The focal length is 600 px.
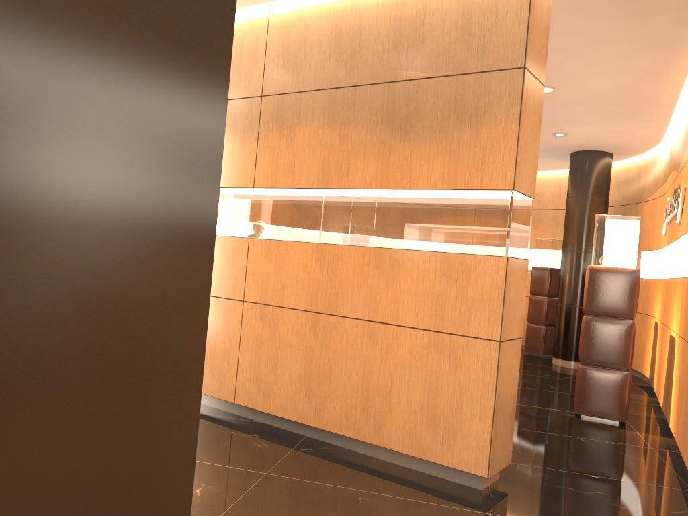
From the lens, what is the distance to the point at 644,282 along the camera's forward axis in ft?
28.4

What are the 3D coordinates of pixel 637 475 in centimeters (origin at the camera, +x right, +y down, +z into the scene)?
(208, 154, 423)

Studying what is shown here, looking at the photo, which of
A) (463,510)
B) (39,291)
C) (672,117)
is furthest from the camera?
(672,117)

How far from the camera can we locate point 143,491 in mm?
739

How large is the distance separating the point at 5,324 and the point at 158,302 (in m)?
0.18

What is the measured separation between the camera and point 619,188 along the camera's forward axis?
9694 mm

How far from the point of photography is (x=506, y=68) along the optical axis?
3.66m

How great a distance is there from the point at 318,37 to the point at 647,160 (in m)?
6.51

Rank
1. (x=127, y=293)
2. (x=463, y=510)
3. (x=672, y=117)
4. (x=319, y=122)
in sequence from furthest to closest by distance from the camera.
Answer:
(x=672, y=117) → (x=319, y=122) → (x=463, y=510) → (x=127, y=293)

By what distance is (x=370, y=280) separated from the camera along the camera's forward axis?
4145mm

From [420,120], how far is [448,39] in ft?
1.78

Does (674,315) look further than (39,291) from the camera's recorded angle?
Yes

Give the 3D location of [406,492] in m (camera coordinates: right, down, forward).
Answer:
(0.37, 1.39, 3.54)

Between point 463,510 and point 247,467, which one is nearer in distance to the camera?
point 463,510

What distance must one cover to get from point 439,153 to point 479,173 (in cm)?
32

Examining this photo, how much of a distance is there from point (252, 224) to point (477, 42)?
2.18 m

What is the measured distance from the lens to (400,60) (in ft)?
13.5

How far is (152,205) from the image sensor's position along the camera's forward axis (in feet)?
2.36

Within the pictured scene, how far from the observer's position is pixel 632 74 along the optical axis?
560 cm

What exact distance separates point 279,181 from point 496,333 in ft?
6.77

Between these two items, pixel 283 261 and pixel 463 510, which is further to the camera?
pixel 283 261

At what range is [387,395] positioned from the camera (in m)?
4.02

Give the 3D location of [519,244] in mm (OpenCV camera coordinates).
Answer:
(1110, -83, 3765)
